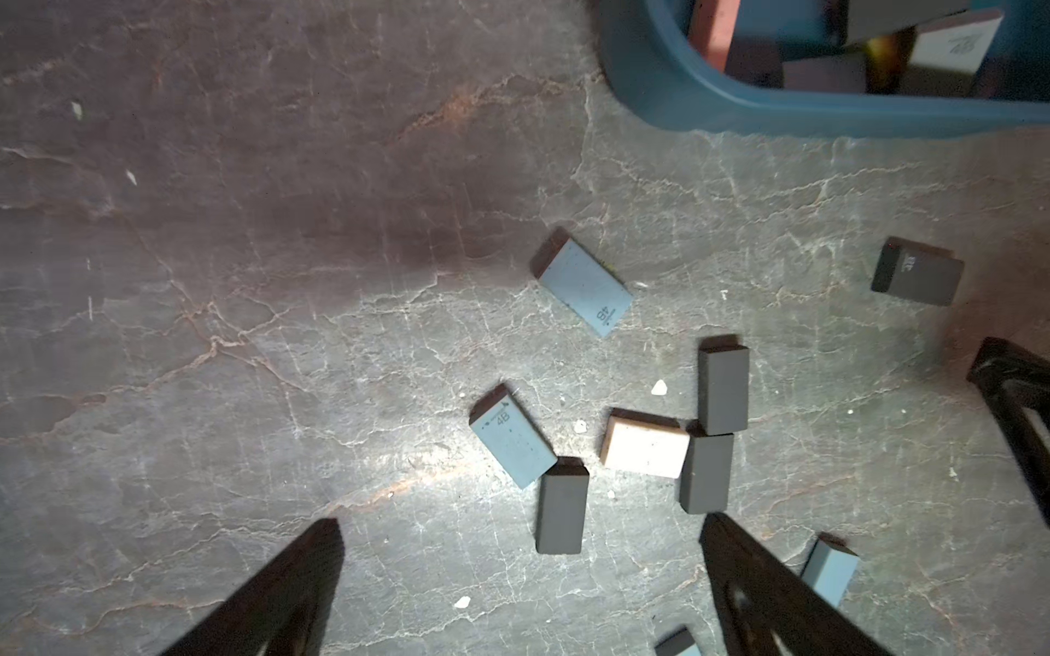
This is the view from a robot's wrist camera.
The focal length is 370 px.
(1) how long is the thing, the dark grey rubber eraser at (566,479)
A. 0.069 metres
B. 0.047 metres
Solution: B
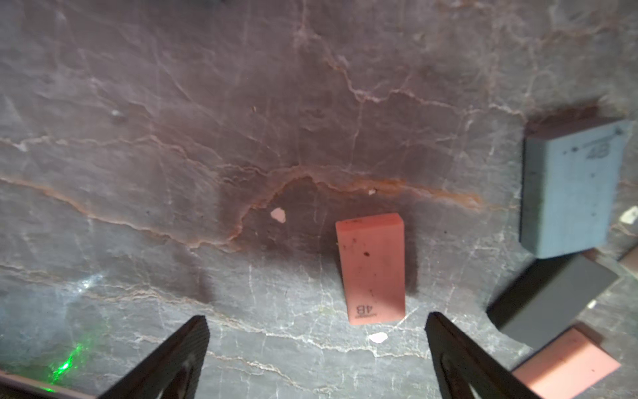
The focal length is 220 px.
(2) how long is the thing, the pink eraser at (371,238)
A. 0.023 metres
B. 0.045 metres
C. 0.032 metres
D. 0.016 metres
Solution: B
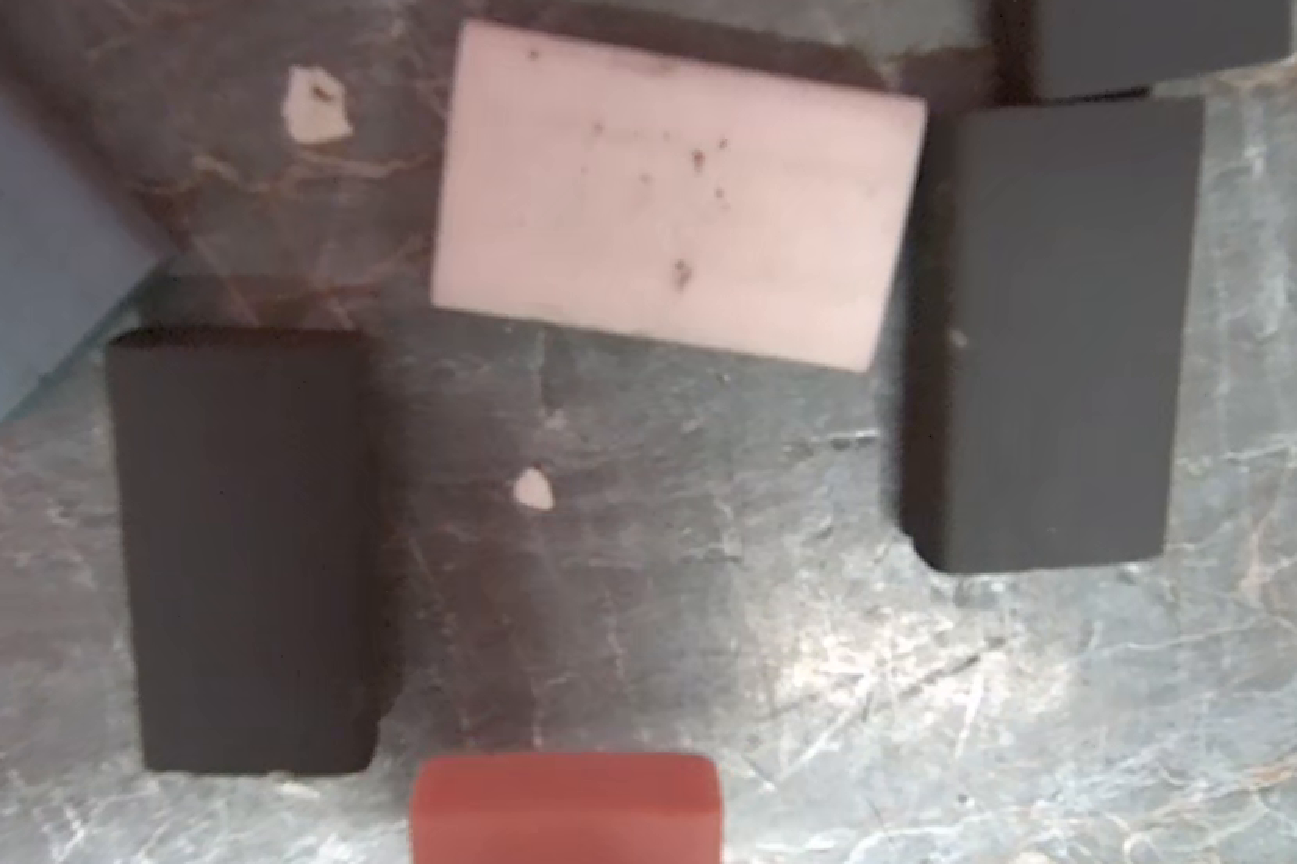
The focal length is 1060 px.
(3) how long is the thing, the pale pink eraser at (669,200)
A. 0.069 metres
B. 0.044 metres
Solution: B
